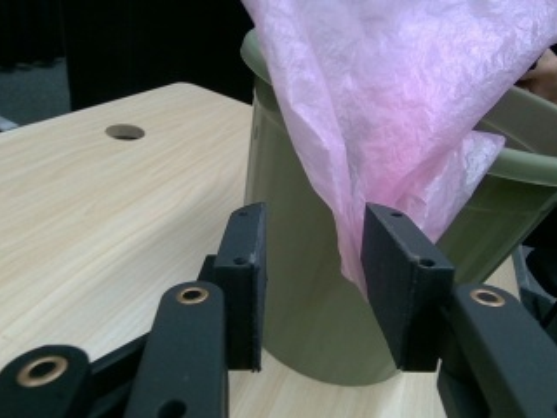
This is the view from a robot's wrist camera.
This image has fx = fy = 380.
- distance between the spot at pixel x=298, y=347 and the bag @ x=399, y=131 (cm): 17.6
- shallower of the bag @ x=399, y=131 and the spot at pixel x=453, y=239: bag @ x=399, y=131
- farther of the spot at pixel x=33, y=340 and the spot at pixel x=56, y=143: spot at pixel x=56, y=143
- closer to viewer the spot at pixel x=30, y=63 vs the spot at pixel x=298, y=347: spot at pixel x=298, y=347
